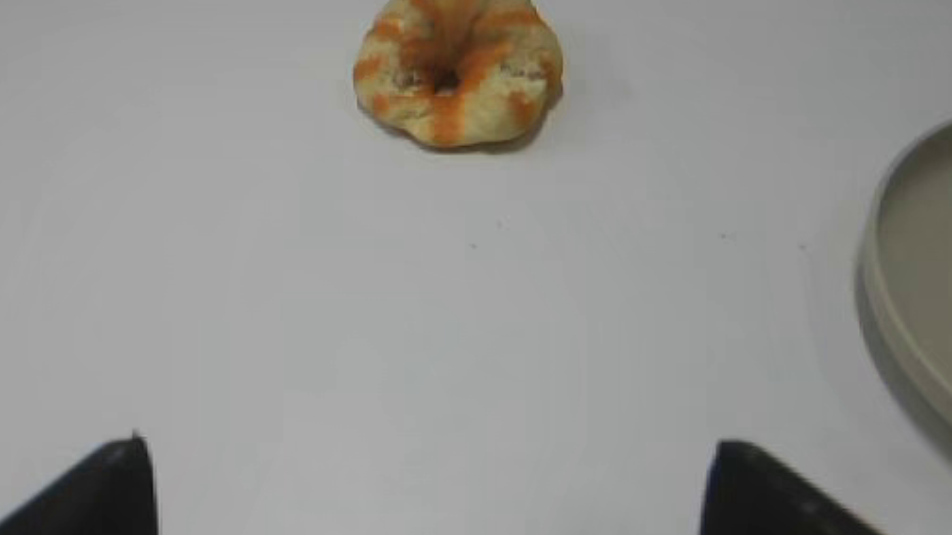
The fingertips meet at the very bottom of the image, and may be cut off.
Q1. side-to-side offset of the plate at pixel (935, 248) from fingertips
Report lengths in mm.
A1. Right: 233 millimetres

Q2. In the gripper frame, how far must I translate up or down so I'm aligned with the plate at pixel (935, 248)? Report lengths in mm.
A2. Down: 68 millimetres

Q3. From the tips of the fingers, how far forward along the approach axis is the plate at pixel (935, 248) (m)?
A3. 0.299 metres

